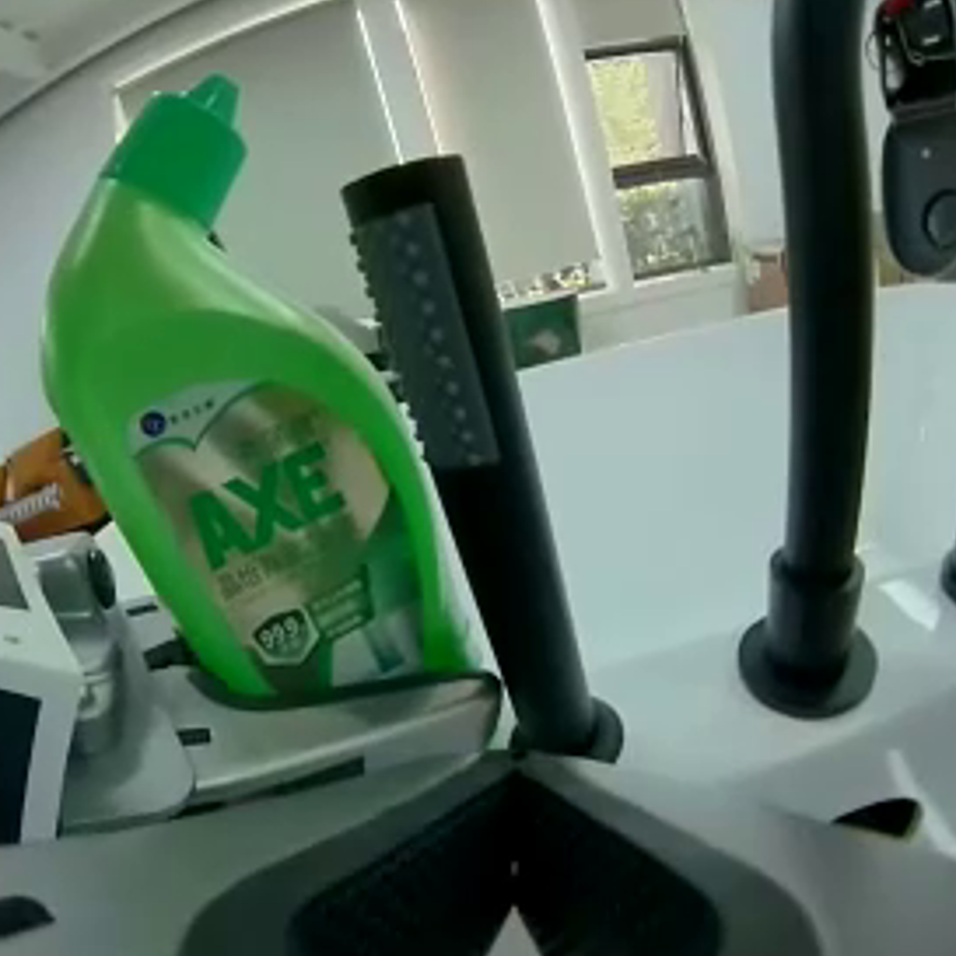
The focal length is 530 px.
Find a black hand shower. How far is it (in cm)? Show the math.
Location: (460, 439)
Edge pixels: (437, 480), (535, 452)
Apparent size = sqrt((535 - 437)^2 + (480 - 452)^2) = 102 px
True size: about 2.4 cm
Distance from the camera = focal length * true size / apparent size = 530 * 2.4 / 102 = 12.5 cm
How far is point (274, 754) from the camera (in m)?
0.114
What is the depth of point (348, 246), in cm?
273.3
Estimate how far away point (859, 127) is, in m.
0.097
